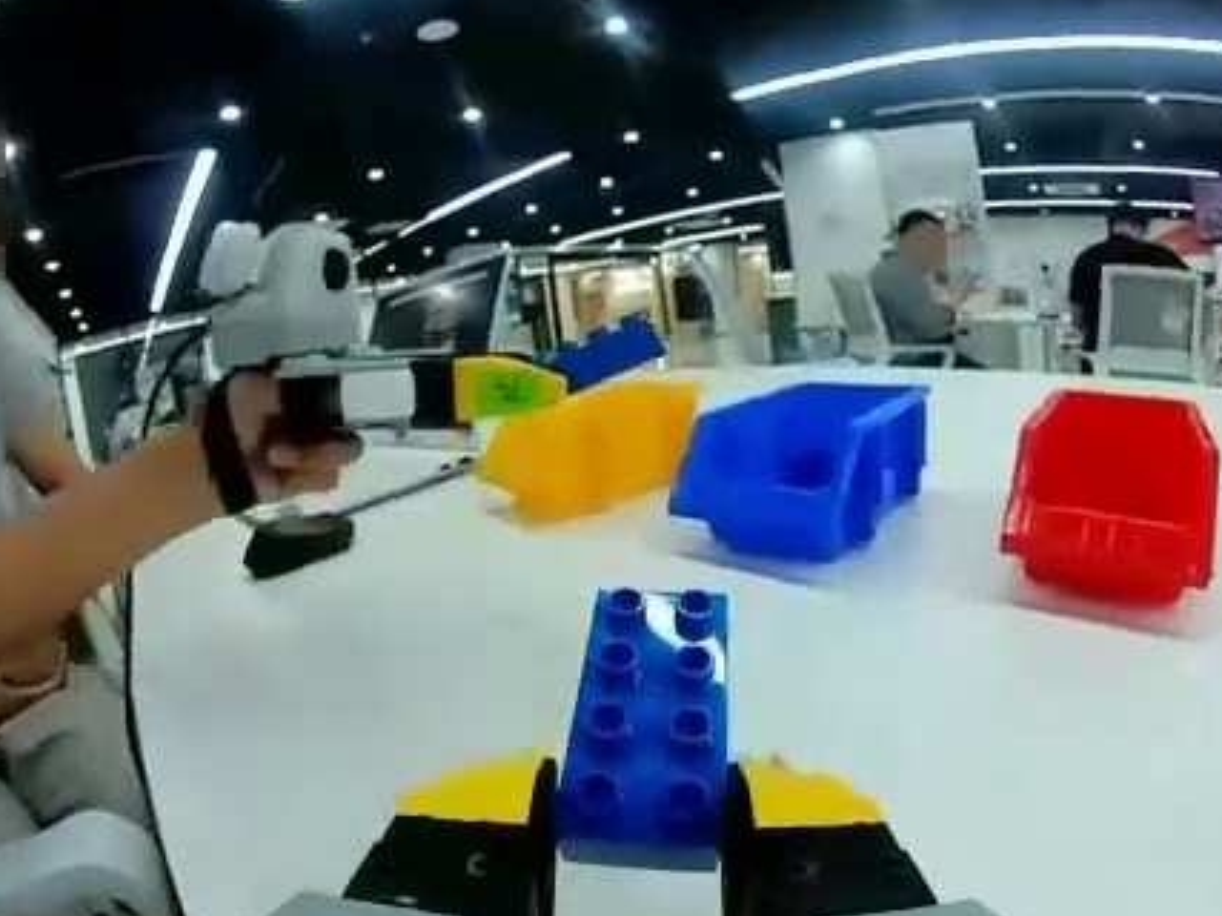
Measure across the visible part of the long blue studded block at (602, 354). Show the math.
Actual size ≈ 4.4 cm
Edges: (563, 371), (653, 334)
Size in the image = √((653 - 563)² + (371 - 334)²) = 97 px
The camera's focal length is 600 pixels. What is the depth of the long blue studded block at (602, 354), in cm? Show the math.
Distance from the camera = focal length × actual size / size in the image = 600 × 4.4 / 97 = 27.2 cm
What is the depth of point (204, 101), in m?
2.27
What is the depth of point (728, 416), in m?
0.40
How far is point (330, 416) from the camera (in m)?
0.24
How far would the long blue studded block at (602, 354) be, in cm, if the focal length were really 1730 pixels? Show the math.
Distance from the camera = focal length × actual size / size in the image = 1730 × 4.4 / 97 = 78.5 cm
